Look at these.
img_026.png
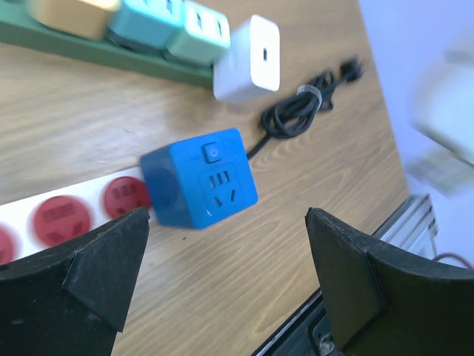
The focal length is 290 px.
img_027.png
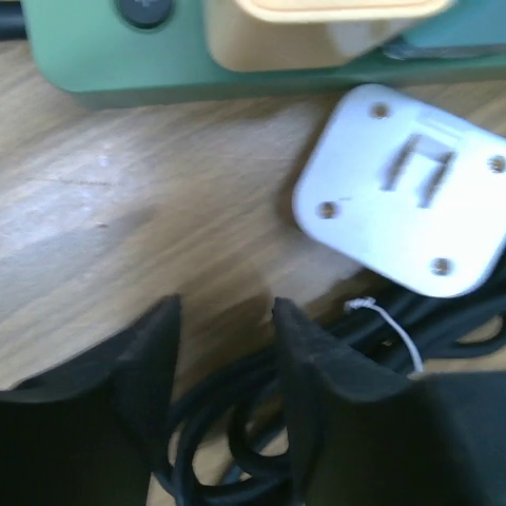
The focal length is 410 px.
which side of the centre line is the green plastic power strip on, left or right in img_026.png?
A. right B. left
B
